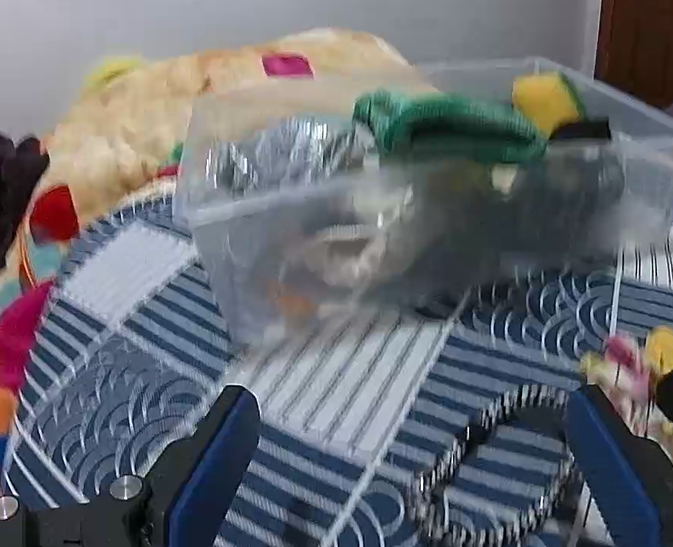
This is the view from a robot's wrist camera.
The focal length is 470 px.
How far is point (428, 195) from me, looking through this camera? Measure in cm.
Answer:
Roughly 17.8 cm.
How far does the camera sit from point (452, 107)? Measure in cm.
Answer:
Roughly 15.6 cm.
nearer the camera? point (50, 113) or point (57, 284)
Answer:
Point (57, 284).
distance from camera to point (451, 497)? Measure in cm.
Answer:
Roughly 14.0 cm.
